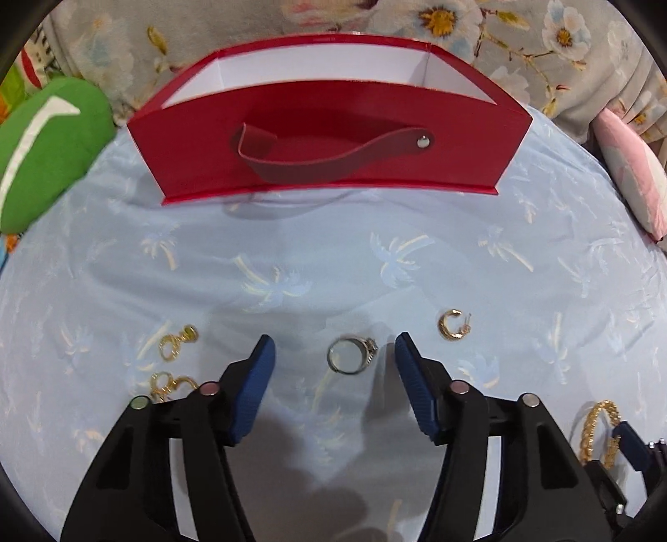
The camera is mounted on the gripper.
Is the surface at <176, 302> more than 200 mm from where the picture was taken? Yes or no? no
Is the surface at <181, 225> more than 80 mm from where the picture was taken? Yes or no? yes
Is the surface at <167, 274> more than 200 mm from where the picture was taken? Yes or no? no
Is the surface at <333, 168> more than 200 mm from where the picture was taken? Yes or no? no
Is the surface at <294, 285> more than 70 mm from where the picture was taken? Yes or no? yes
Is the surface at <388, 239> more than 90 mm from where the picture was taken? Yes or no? yes
